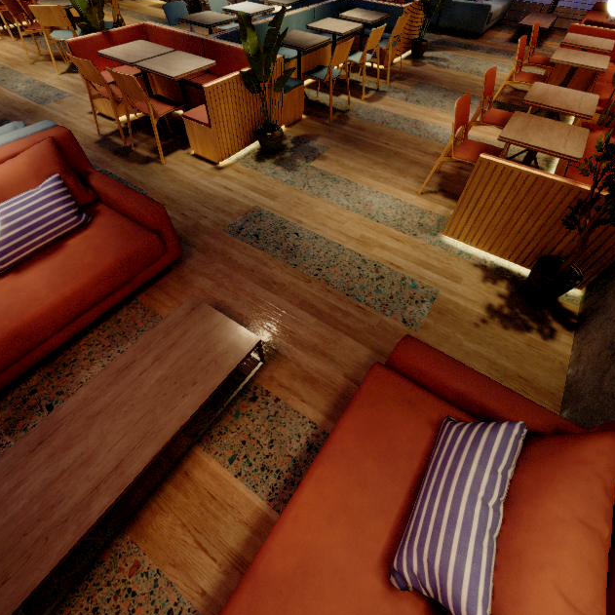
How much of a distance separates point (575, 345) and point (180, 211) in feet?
11.8

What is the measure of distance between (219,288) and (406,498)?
1950 mm

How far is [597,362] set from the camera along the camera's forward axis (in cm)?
192

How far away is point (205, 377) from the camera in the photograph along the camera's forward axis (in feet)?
5.77

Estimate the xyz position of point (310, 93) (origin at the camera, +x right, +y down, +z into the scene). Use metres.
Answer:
(0.05, -3.50, 5.08)

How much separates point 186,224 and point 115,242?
94 centimetres

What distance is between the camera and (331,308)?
2.47m

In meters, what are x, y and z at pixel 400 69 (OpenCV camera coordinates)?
(1.68, -4.30, 5.63)

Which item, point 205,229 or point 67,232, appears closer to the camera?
point 67,232

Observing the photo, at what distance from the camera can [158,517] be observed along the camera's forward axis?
1.63m

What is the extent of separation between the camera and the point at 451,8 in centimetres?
715

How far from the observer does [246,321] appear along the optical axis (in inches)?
93.7

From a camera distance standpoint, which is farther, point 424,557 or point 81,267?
point 81,267

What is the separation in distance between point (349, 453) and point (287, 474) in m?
0.55

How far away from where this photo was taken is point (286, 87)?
4.04 metres

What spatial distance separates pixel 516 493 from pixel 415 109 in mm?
5322

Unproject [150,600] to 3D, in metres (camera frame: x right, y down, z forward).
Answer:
(-0.72, 1.35, 1.44)

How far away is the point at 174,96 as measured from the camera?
14.4ft

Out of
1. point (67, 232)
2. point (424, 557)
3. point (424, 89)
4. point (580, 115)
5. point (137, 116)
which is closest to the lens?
point (424, 557)

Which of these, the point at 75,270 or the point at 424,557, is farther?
the point at 75,270

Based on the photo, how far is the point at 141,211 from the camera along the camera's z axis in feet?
7.27

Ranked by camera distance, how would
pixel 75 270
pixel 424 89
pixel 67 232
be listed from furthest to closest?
1. pixel 424 89
2. pixel 67 232
3. pixel 75 270

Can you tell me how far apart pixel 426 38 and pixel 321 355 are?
8.65 metres
